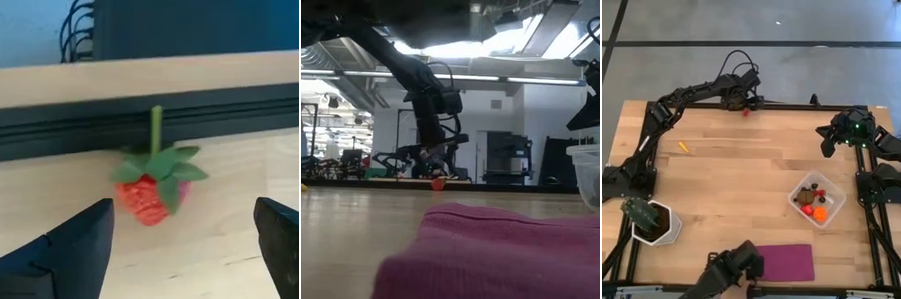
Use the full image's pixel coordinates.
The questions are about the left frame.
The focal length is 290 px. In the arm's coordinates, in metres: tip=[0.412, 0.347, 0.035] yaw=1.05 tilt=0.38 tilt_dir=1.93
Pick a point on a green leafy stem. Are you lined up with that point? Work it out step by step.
Green leafy stem: pixel (164, 162)
Where the gripper would land: (170, 205)
Offset right in the image ~ -0.002 m
Offset up in the image ~ 0.017 m
Image right, in the arm's axes = (cos(yaw), sin(yaw)) = (cos(1.05), sin(1.05)) = (0.498, 0.867)
Image up, in the arm's axes = (-sin(yaw), cos(yaw)) = (-0.867, 0.498)
Move = offset right * image right + offset up * image up = -0.002 * (0.498, 0.867) + 0.017 * (-0.867, 0.498) = (-0.016, 0.007) m
Target = tip + move = (0.412, 0.347) + (-0.016, 0.007) = (0.396, 0.354) m
Length of the move = sqrt((-0.016)**2 + 0.007**2) = 0.017 m
Lined up (within 0.02 m)? 0.017 < 0.02, so yes
